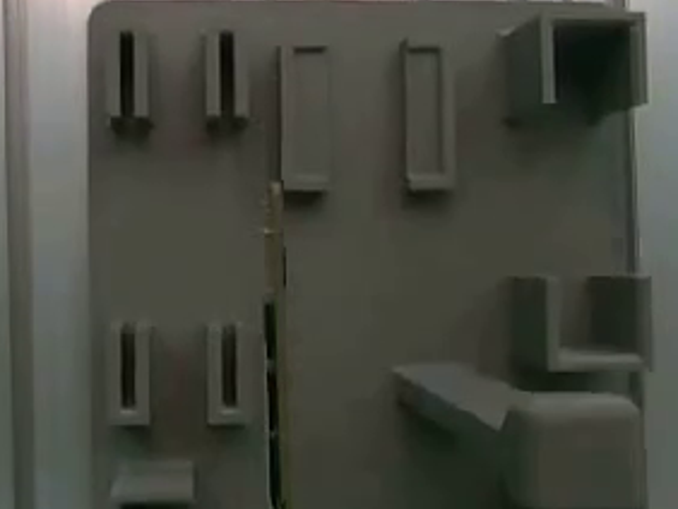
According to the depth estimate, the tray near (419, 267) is 37.3 centimeters from the camera.
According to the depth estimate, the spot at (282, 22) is 36.5 centimeters from the camera.
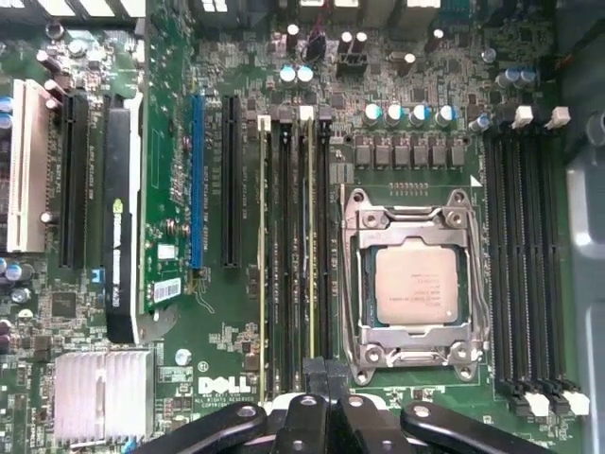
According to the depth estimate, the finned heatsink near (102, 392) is 18.0 centimeters from the camera.
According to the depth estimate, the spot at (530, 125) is 19.8 centimeters from the camera.
